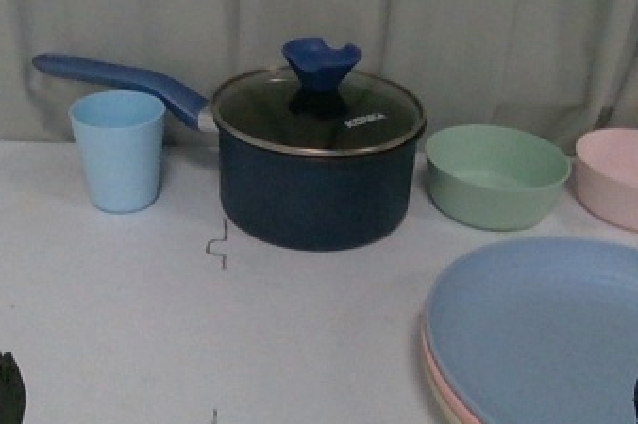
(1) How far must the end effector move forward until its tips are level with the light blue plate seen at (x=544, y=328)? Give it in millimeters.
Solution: 308
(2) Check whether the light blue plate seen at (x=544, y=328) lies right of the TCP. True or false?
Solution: true
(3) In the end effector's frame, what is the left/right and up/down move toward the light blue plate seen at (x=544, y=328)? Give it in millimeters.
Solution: right: 188 and down: 249
